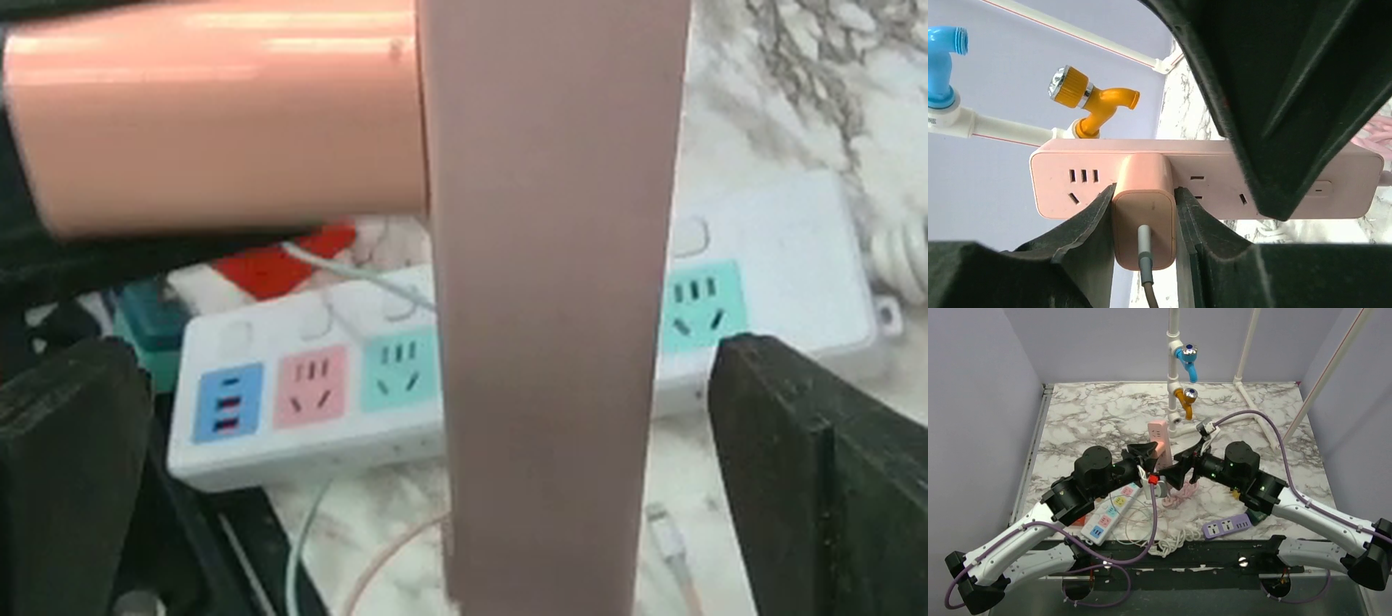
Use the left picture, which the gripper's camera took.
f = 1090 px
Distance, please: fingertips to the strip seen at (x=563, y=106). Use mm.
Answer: 53 mm.
